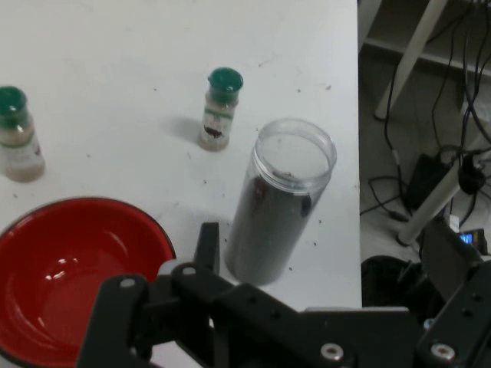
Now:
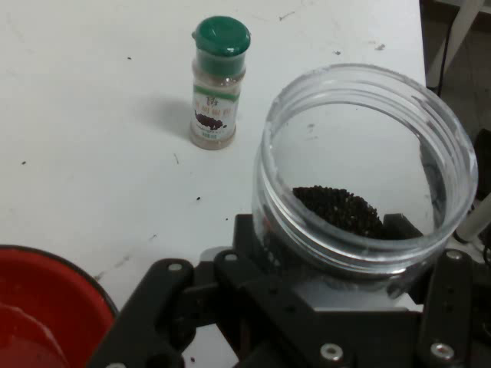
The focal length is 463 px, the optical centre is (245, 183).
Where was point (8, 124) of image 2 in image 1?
[76, 129]
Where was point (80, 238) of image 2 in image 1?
[130, 203]
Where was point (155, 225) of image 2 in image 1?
[177, 197]
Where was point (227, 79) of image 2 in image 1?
[227, 106]
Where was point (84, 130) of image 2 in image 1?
[127, 135]
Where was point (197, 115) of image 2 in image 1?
[205, 127]
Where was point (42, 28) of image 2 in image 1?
[93, 64]
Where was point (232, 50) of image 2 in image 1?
[232, 88]
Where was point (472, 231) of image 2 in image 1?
[411, 236]
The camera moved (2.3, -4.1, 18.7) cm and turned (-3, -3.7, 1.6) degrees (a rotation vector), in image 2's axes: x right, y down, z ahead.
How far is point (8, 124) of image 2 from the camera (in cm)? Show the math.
Match in image 1: (76, 129)
Lens distortion: small
Without the rotation = (76, 129) rotated by (3, 3.7, -1.6) degrees = (106, 110)
Parallax in x = 106 - 8 = 98 px
Pixels from centre = 106 - 245 = -139 px
Depth = (focal length * move right - pixels from centre * move ahead) / parallax = (463 * 2.3 - (-139) * 18.7) / 98 = (1064.9 - (-2599.3)) / 98 = 3664.2 / 98 = 37.4 cm
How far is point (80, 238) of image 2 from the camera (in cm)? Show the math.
Match in image 1: (130, 203)
Lens distortion: small
Without the rotation = (130, 203) rotated by (3, 3.7, -1.6) degrees = (162, 181)
Parallax in x = 162 - 80 = 82 px
Pixels from centre = 162 - 245 = -83 px
Depth = (focal length * move right - pixels from centre * move ahead) / parallax = (463 * 2.3 - (-83) * 18.7) / 82 = (1064.9 - (-1552.1)) / 82 = 2617 / 82 = 31.9 cm
